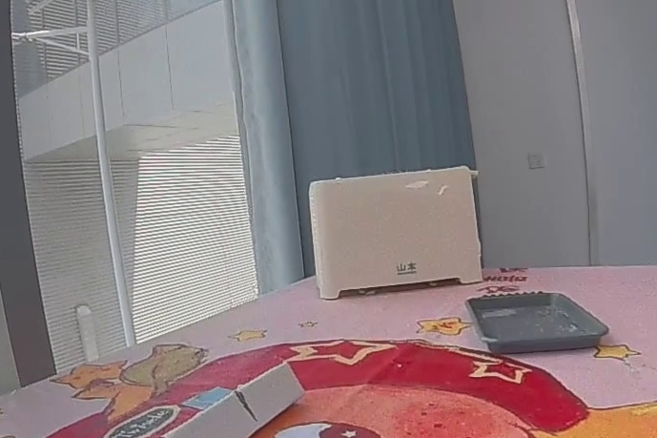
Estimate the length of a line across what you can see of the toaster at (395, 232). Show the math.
Actual size ~ 23.3 cm
Edges: (313, 241), (477, 225)
Apparent size = sqrt((477 - 313)**2 + (241 - 225)**2) = 165 px
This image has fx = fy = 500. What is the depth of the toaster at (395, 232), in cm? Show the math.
Depth = focal length * actual size / apparent size = 500 * 23.3 / 165 = 70.6 cm
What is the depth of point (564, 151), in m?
2.715
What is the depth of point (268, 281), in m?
1.156
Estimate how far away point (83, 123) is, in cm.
93.4
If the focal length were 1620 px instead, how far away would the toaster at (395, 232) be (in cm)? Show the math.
Depth = focal length * actual size / apparent size = 1620 * 23.3 / 165 = 228.8 cm
